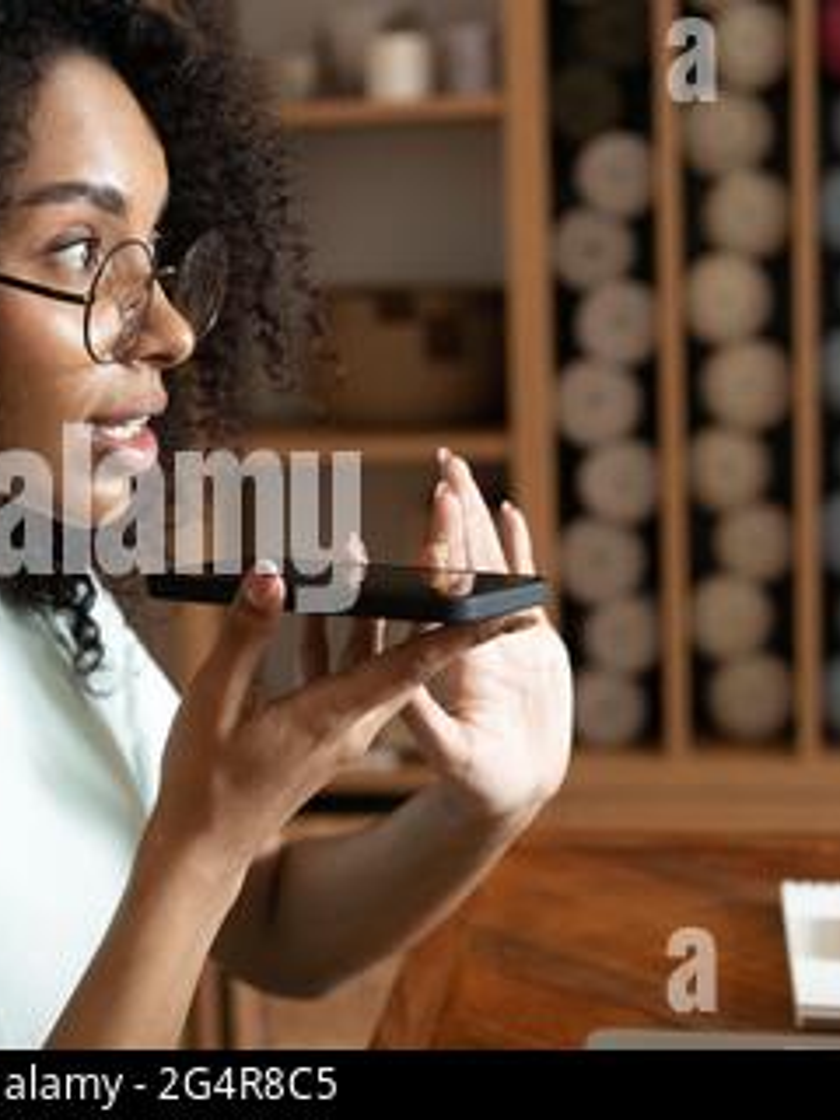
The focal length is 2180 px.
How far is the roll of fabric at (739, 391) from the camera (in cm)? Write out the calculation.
Edge pixels: (700, 387), (790, 387)
True size ≈ 11.9 cm
Size in the image = 790 - 700 = 90 px
Depth = focal length × true size / size in the image = 2180 × 11.9 / 90 = 288.2 cm
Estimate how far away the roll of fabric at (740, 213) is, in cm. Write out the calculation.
Edge pixels: (746, 169), (746, 255)
True size ≈ 11.2 cm
Size in the image = 255 - 169 = 86 px
Depth = focal length × true size / size in the image = 2180 × 11.2 / 86 = 283.9 cm
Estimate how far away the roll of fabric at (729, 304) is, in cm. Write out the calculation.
Edge pixels: (722, 252), (722, 345)
True size ≈ 12.2 cm
Size in the image = 345 - 252 = 93 px
Depth = focal length × true size / size in the image = 2180 × 12.2 / 93 = 286.0 cm
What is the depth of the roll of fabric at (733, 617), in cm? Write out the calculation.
Edge pixels: (725, 574), (725, 659)
True size ≈ 11.5 cm
Size in the image = 659 - 574 = 85 px
Depth = focal length × true size / size in the image = 2180 × 11.5 / 85 = 294.9 cm
